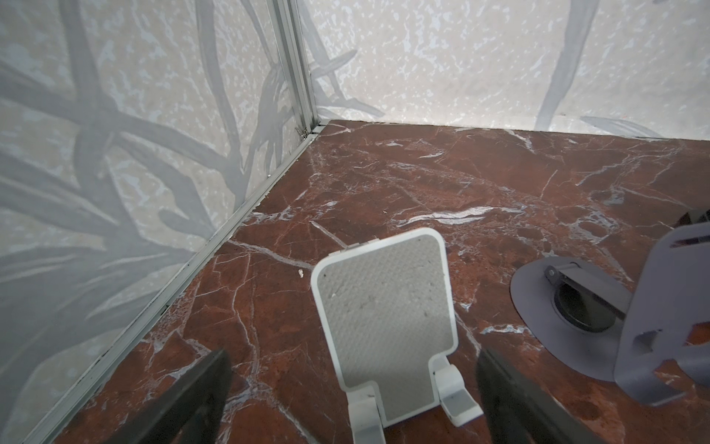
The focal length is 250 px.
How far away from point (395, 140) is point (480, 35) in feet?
0.55

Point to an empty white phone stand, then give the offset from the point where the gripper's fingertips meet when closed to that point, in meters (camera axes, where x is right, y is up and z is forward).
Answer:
(383,308), offset (0.015, 0.012, 0.025)

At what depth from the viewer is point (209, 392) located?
0.08m

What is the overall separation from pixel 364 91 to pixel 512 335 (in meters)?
0.40

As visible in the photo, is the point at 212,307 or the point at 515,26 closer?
the point at 212,307

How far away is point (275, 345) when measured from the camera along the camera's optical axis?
0.601 feet

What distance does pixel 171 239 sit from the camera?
29.2 centimetres

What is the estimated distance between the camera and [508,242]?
0.732ft

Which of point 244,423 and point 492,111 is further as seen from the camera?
point 492,111

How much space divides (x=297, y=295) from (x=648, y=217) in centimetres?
32.0

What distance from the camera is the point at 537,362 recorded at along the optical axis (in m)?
0.16

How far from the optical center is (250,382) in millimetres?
168

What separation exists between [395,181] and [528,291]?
16.8cm

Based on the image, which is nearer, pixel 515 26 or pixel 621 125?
pixel 515 26

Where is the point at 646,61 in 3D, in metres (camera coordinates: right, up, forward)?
(0.349, 0.178, 0.296)

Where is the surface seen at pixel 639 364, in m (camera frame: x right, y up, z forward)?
(0.147, -0.069, 0.128)

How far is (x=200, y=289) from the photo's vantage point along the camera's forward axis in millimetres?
224

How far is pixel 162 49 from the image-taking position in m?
0.26
